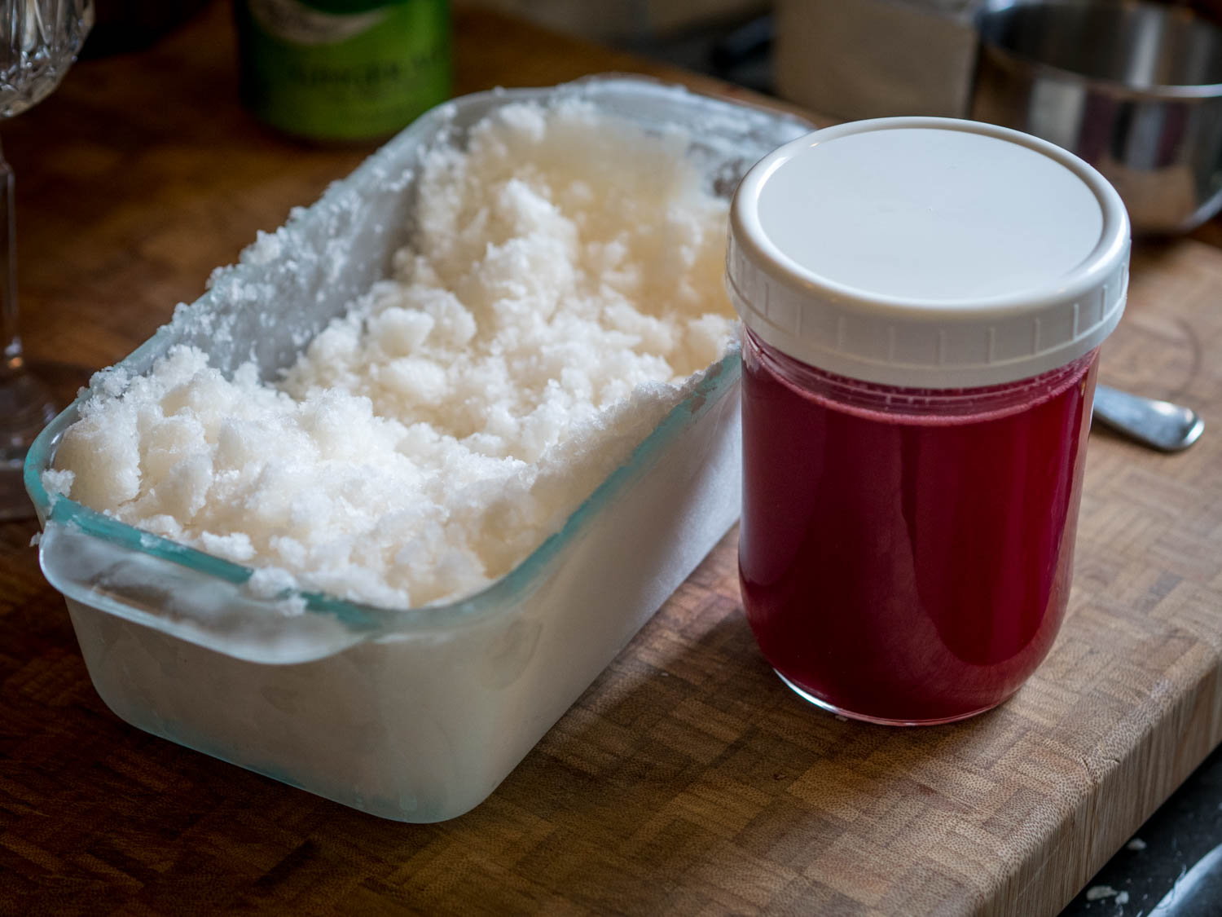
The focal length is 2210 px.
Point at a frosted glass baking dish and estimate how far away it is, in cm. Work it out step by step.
Location: (368, 658)
Endpoints: (203, 750), (765, 114)
Size in pixels = sqrt((765 - 203)^2 + (750 - 114)^2) = 849 px
True size: about 20.0 cm
Depth = focal length * true size / size in pixels = 2210 * 20.0 / 849 = 52.1 cm
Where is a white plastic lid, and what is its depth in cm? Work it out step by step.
Location: (928, 253)
Endpoints: (730, 242), (1126, 264)
Size in pixels = sqrt((1126 - 730)^2 + (264 - 242)^2) = 397 px
True size: about 8.8 cm
Depth = focal length * true size / size in pixels = 2210 * 8.8 / 397 = 49.0 cm
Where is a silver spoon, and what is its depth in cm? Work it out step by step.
Location: (1148, 420)
Endpoints: (1095, 401), (1199, 435)
Size in pixels = sqrt((1199 - 1095)^2 + (435 - 401)^2) = 109 px
True size: about 3.2 cm
Depth = focal length * true size / size in pixels = 2210 * 3.2 / 109 = 64.9 cm
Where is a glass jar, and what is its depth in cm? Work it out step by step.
Location: (918, 407)
Endpoints: (894, 720), (938, 119)
Size in pixels = sqrt((938 - 894)^2 + (720 - 119)^2) = 603 px
True size: about 13.8 cm
Depth = focal length * true size / size in pixels = 2210 * 13.8 / 603 = 50.6 cm
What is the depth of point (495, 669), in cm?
50.3
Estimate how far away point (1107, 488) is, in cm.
63.4
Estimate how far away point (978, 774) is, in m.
0.540
